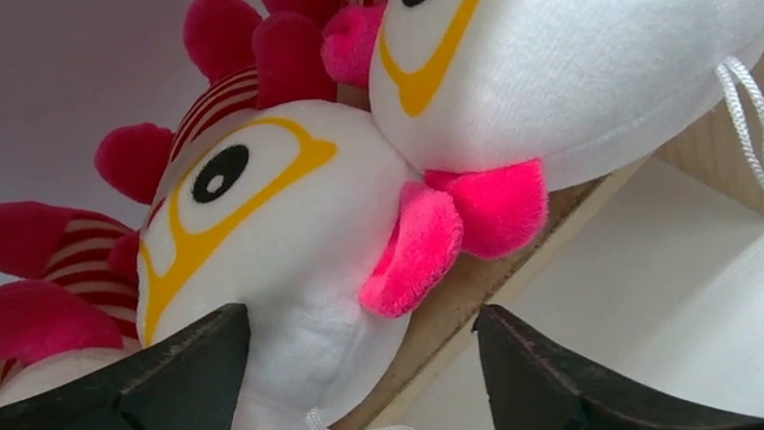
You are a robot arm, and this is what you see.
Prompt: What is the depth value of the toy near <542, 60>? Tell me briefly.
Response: Maybe 0.113 m.

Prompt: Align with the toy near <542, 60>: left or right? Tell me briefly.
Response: Right, no doubt.

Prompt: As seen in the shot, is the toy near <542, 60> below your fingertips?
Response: No.

